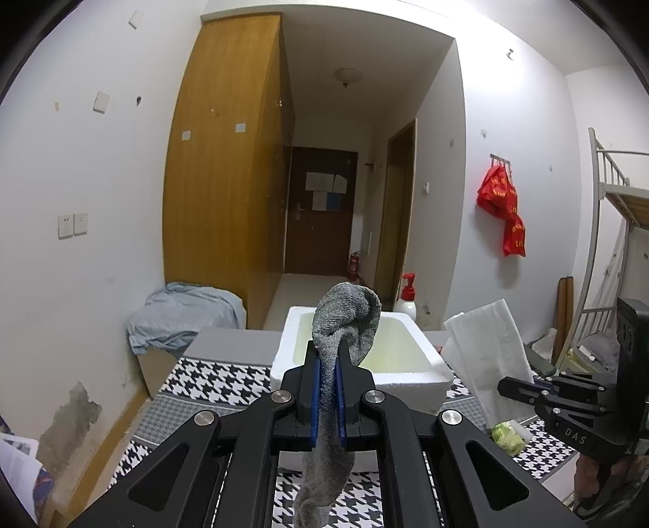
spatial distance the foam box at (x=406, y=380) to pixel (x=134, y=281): 55.3 inches
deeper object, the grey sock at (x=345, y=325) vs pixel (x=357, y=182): pixel (x=357, y=182)
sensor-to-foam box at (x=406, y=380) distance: 8.3 inches
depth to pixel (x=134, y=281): 41.8 inches
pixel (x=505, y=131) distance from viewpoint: 46.2 inches
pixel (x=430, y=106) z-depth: 61.9 inches
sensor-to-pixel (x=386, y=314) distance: 14.4 inches
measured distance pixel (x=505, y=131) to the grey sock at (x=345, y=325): 77.2 inches
